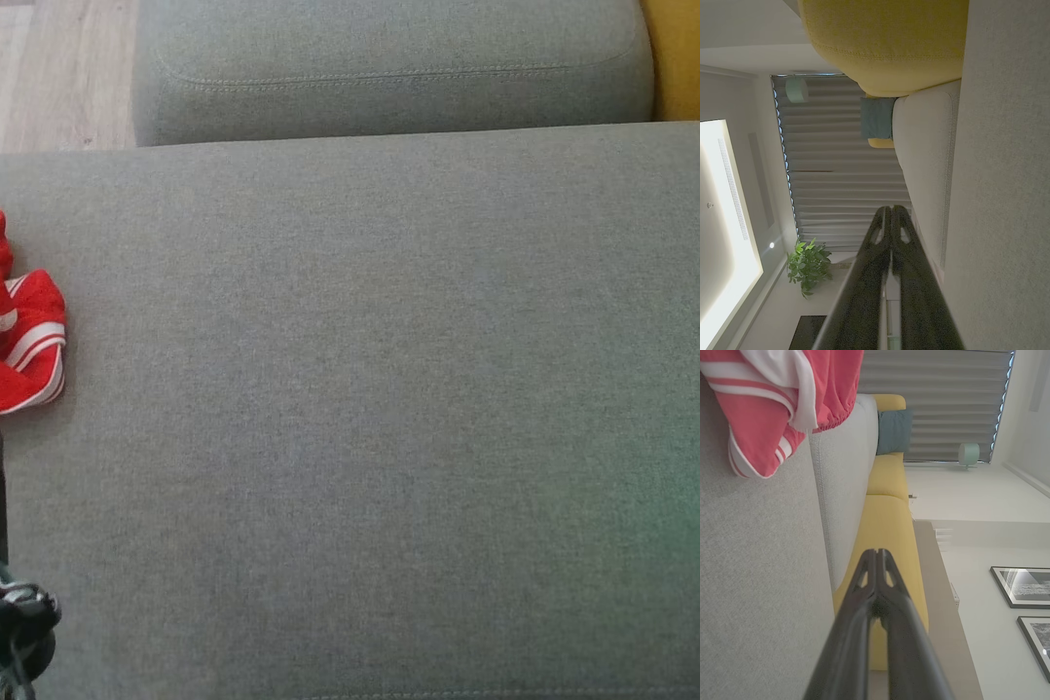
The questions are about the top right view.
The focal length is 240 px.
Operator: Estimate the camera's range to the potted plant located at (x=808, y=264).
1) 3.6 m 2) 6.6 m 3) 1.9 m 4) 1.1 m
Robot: 1
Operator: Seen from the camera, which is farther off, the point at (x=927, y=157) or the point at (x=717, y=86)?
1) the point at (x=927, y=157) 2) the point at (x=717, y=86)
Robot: 2
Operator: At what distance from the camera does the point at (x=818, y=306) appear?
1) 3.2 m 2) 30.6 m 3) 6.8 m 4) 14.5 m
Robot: 1
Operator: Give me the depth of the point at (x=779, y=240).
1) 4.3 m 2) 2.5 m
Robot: 1
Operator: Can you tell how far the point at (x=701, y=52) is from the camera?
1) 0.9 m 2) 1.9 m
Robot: 2
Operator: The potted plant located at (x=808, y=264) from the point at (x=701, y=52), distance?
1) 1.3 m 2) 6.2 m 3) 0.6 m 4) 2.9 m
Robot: 4
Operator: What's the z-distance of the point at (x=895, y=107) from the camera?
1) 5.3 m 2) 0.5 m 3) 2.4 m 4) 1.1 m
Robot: 3
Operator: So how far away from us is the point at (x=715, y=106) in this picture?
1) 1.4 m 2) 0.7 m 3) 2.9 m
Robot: 3
